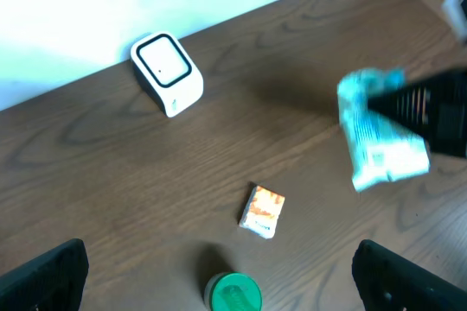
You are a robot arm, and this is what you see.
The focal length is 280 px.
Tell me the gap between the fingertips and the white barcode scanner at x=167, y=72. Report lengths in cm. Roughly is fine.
43 centimeters
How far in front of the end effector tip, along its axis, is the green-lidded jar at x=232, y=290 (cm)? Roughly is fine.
17 centimeters
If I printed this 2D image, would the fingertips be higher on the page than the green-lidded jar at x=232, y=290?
yes
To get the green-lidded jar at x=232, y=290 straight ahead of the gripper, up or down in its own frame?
down
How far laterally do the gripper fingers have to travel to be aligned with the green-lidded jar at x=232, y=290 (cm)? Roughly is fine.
right: 2 centimeters
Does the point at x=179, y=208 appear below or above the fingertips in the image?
above
